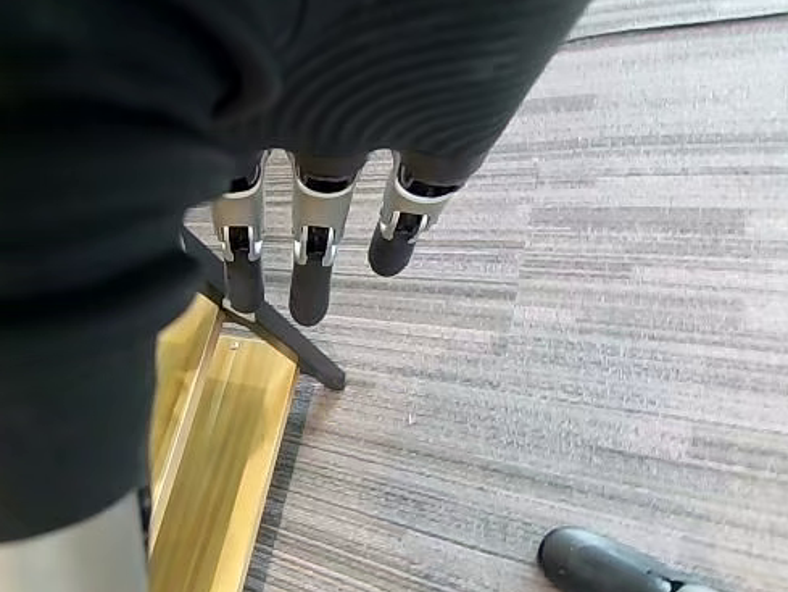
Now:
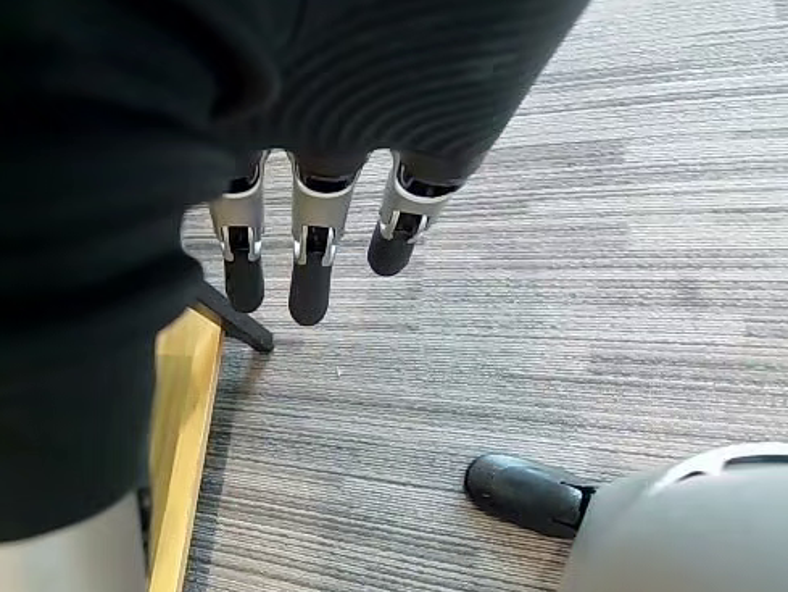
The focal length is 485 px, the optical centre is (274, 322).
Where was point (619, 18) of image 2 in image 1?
[749, 82]
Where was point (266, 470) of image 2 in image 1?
[326, 510]
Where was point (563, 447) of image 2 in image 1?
[652, 533]
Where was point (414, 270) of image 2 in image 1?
[499, 324]
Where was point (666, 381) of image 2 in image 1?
[776, 476]
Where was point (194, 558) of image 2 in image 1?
[246, 588]
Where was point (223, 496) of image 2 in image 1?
[280, 529]
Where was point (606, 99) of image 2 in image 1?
[728, 166]
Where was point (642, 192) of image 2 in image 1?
[763, 268]
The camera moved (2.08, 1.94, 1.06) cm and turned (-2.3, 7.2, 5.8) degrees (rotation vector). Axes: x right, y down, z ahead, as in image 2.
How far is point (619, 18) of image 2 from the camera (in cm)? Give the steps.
Match in image 1: (749, 82)
Lens distortion: too large to triangulate
Depth by eye ≈ 59.4 cm
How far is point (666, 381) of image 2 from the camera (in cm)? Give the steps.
Match in image 1: (776, 476)
Lens distortion: too large to triangulate
Depth by eye ≈ 48.1 cm
